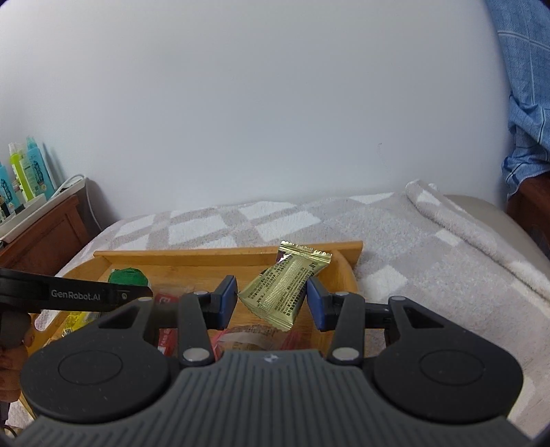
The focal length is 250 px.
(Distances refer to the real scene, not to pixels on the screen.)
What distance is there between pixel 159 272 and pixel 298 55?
371 millimetres

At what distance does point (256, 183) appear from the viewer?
18.75 inches

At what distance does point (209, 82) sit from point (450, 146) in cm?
43.7

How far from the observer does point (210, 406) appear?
0.127 feet

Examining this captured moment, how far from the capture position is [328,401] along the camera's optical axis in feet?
0.13

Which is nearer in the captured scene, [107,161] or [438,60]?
[438,60]

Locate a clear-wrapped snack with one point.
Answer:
[247,338]

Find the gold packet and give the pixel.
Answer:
(283,288)

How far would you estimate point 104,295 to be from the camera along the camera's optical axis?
138 millimetres

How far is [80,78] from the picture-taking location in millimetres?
419

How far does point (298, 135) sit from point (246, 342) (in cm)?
34.8

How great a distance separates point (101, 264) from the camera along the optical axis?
1.025 feet

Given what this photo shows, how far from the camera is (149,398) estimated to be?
3.9 cm

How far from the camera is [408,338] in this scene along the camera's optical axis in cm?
5.8

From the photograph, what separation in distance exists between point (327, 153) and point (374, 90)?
136mm

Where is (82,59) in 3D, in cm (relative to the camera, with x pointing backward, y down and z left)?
(-39.2, -37.9, 45.3)

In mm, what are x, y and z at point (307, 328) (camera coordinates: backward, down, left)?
(-176, 81, -26)

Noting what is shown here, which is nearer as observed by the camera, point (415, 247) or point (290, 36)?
point (415, 247)
